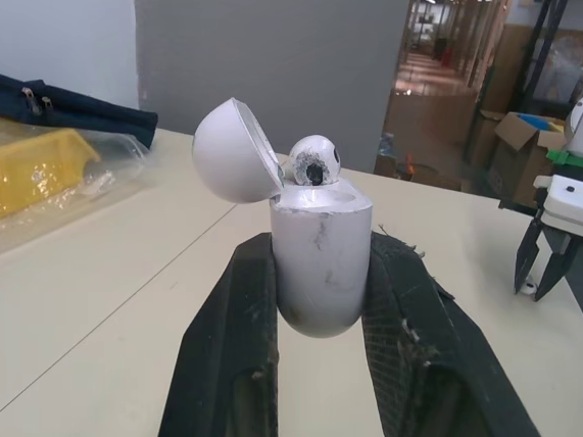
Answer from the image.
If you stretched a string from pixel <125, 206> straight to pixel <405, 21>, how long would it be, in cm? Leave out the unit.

56.1

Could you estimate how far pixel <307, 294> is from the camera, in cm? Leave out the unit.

7.8

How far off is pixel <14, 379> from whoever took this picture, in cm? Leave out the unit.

25.2

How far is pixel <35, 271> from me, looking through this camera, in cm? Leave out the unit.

35.4

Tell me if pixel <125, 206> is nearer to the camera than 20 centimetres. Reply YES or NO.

NO

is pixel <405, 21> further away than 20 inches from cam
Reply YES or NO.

YES

